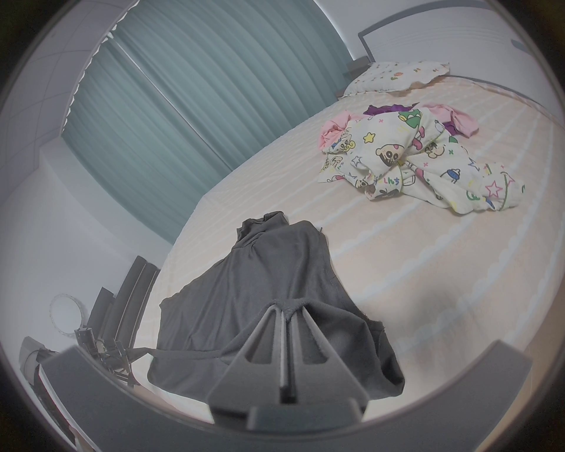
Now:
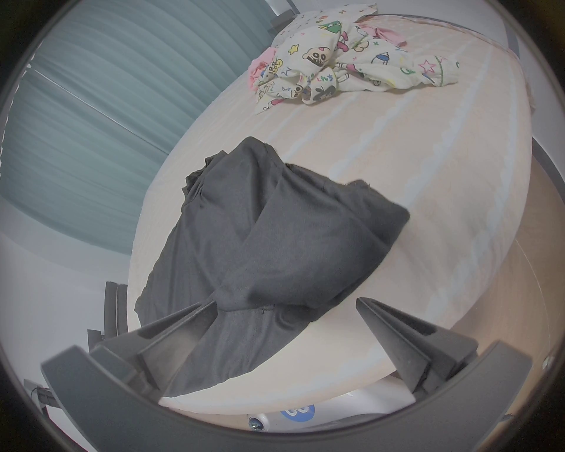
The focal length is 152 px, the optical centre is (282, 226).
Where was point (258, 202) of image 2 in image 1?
[299, 291]
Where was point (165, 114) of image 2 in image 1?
[237, 133]
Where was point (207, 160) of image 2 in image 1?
[265, 216]
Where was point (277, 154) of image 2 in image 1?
[327, 245]
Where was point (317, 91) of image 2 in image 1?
[380, 192]
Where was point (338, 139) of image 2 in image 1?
[383, 257]
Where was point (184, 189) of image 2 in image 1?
[238, 230]
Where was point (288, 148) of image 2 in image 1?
[339, 245]
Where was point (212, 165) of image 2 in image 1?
[269, 225]
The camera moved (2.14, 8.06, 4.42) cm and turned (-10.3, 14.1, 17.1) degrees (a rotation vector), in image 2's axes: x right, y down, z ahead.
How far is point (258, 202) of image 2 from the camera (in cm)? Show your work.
Same point in image 1: (299, 291)
Lens distortion: small
With the camera's turn undone = (299, 291) rotated by (10.3, -14.1, -17.1) degrees = (275, 259)
Disparity in y = 259 − 202 = 57 px
Pixels from centre = 259 − 226 = 33 px
Depth = (focal length × move down − pixels from centre × move ahead) ÷ disparity = (152 × 8.06 − 33 × 4.42) ÷ 57 = (1225.12 − 145.86) ÷ 57 = 1079.26 ÷ 57 = 18.9 cm
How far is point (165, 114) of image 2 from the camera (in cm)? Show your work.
Same point in image 1: (237, 133)
Lens distortion: too large to triangulate
Estimated depth ≈ 94.4 cm
